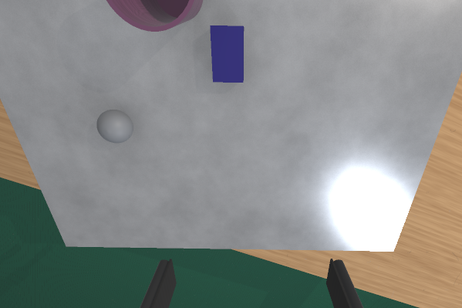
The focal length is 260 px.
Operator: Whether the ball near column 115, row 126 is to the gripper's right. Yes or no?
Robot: No
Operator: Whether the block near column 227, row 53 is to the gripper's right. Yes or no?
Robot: No
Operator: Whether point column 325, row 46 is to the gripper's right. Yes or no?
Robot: Yes
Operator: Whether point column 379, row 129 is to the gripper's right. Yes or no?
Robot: Yes
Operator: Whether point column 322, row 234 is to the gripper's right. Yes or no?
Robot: Yes
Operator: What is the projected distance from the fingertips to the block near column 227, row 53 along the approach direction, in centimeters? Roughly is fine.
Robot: 18 cm
